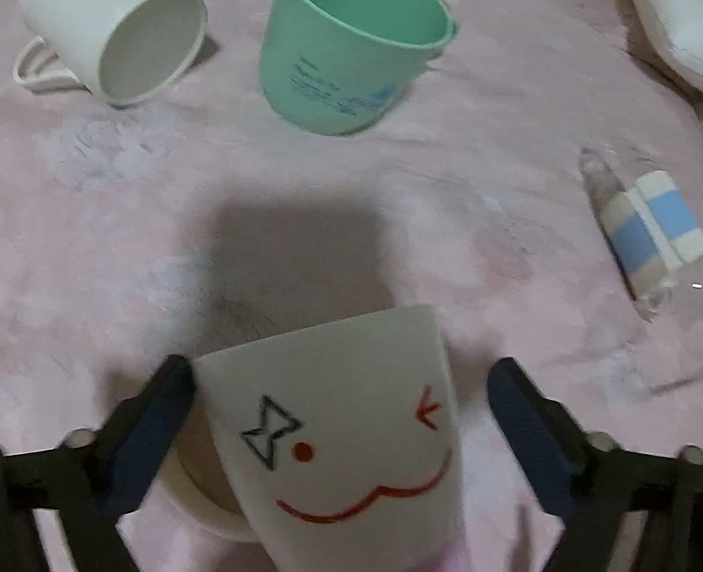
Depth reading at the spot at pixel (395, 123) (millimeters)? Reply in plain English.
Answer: The distance between the lens and the spot at pixel (395, 123) is 224 millimetres.
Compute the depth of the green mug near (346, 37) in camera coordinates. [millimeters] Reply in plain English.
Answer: From the lens, the green mug near (346, 37) is about 133 millimetres away.
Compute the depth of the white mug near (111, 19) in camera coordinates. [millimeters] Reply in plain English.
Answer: The range from the camera to the white mug near (111, 19) is 112 millimetres.
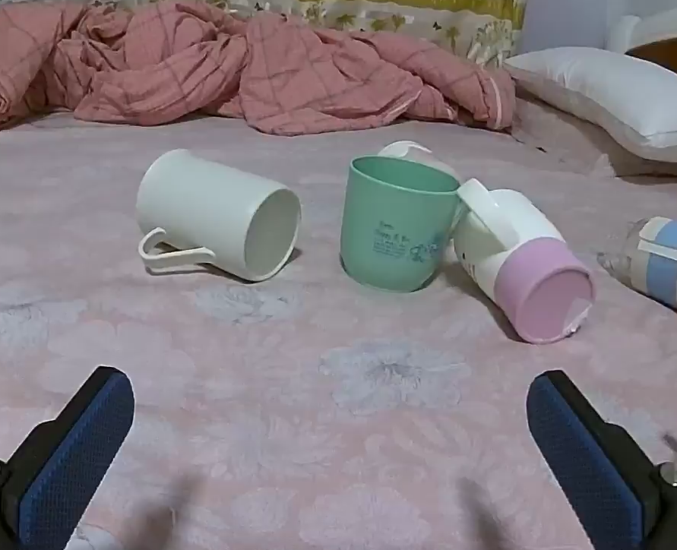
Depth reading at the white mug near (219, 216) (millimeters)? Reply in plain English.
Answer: The distance between the lens and the white mug near (219, 216) is 313 millimetres.
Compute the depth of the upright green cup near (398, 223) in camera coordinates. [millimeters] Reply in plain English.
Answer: From the lens, the upright green cup near (398, 223) is about 330 millimetres away.
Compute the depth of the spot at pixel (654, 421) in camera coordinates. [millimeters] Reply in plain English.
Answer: The range from the camera to the spot at pixel (654, 421) is 207 millimetres.
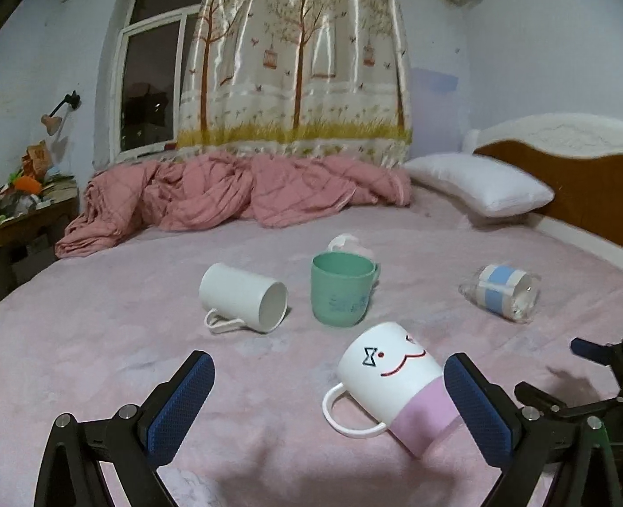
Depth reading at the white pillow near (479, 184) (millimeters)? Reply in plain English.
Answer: The distance between the lens and the white pillow near (479, 184) is 781 millimetres.
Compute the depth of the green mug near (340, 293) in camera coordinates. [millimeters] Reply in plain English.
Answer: From the lens, the green mug near (340, 293) is about 352 millimetres away.
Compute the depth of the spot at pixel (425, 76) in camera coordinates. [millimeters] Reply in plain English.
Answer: The range from the camera to the spot at pixel (425, 76) is 1215 millimetres.
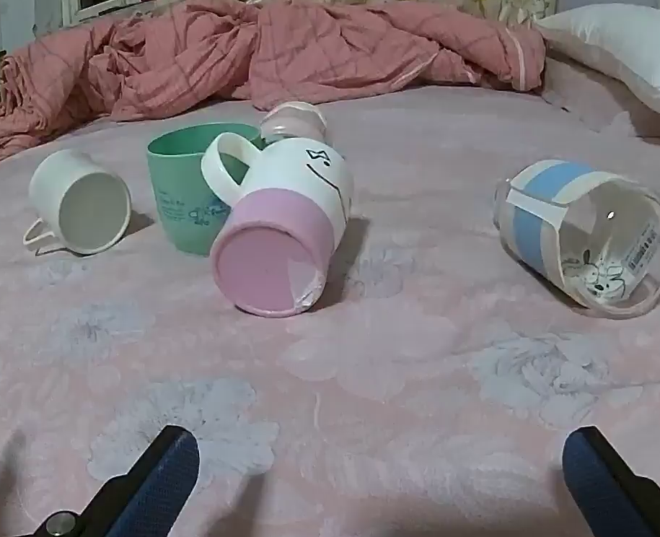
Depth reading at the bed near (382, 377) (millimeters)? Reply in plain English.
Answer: The distance between the lens and the bed near (382, 377) is 192 millimetres.
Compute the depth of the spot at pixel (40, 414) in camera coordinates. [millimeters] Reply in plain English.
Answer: From the lens, the spot at pixel (40, 414) is about 177 millimetres away.
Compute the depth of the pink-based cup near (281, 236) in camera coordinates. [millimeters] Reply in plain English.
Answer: The range from the camera to the pink-based cup near (281, 236) is 222 millimetres.
